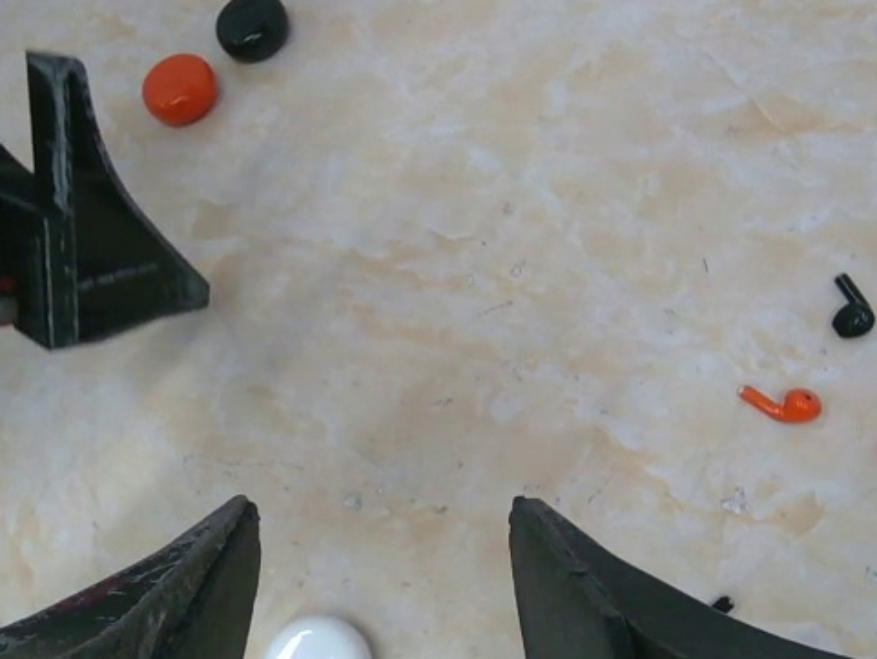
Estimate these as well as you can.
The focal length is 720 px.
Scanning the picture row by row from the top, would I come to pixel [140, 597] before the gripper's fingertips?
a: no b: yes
a

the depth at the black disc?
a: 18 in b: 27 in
a

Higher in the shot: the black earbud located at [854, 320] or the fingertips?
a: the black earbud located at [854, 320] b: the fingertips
a

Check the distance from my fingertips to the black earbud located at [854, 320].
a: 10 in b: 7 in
a

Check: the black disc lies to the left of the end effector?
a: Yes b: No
a

